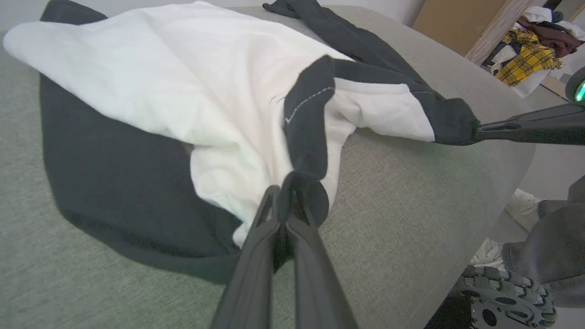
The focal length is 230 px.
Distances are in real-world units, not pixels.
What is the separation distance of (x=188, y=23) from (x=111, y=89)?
0.448ft

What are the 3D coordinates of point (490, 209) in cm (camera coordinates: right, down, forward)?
(20.0, 4.5, 22.4)

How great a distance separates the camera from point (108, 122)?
15.6 centimetres

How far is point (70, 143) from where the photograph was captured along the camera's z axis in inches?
5.62

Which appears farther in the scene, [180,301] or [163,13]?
[163,13]

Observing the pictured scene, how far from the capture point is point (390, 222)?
0.178 m

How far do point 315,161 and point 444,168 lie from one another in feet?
0.580

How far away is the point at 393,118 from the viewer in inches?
7.50

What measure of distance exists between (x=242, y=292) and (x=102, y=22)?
292 millimetres

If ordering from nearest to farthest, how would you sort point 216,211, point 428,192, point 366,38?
point 216,211, point 428,192, point 366,38

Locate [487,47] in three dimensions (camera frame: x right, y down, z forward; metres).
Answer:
(0.906, -0.541, 0.997)

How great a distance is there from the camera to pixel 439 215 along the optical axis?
0.654 feet

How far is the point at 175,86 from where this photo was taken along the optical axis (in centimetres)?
15.9

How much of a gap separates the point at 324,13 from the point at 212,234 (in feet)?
1.188

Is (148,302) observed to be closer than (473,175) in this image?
Yes

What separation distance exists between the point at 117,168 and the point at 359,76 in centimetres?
19.0

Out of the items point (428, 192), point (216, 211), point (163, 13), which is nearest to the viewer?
point (216, 211)

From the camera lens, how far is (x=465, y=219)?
208 millimetres

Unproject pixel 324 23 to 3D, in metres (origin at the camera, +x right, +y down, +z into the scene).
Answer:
(0.047, -0.211, 0.329)

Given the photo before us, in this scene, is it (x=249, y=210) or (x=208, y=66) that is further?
(x=208, y=66)

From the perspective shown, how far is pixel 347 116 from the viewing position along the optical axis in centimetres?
19.5

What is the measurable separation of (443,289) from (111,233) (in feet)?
0.751

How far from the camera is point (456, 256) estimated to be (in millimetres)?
190
